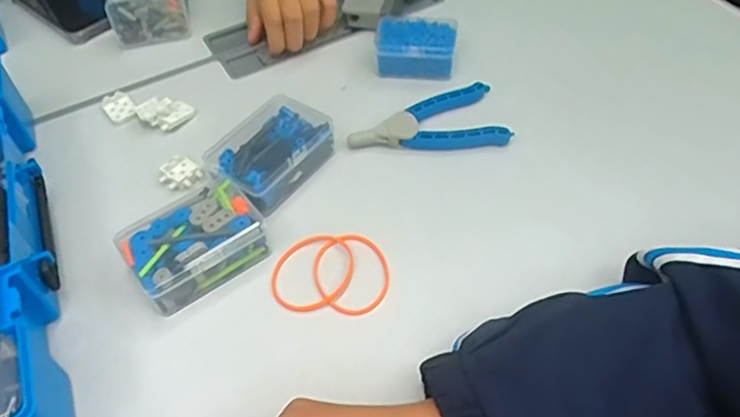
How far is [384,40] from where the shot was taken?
562mm

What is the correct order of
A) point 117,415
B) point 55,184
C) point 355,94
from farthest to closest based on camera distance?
point 355,94, point 55,184, point 117,415

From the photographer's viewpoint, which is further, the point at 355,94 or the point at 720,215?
the point at 720,215

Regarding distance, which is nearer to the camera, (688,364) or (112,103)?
(688,364)

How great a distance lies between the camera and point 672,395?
0.317 m

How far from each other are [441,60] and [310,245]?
0.217 metres

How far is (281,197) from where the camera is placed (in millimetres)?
475

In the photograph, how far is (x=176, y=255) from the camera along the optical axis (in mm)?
417

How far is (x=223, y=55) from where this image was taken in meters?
0.613

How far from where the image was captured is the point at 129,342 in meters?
0.422

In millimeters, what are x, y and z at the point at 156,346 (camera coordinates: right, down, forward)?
(-148, 96, 421)

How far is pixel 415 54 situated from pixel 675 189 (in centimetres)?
45.8

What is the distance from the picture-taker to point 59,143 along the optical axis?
1.775 ft

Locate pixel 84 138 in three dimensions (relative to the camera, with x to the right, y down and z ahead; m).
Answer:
(-0.254, -0.062, 0.543)

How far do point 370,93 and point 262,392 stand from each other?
300mm

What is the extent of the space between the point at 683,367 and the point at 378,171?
283mm

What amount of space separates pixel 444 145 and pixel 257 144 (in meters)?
0.153

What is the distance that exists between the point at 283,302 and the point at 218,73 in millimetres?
270

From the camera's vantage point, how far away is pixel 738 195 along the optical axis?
2.396 ft

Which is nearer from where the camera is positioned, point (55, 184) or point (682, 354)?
point (682, 354)

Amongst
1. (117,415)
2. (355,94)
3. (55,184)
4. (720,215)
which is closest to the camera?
(117,415)

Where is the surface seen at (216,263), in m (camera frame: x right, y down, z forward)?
(-0.106, 0.038, 0.423)

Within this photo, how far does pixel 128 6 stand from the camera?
24.28 inches
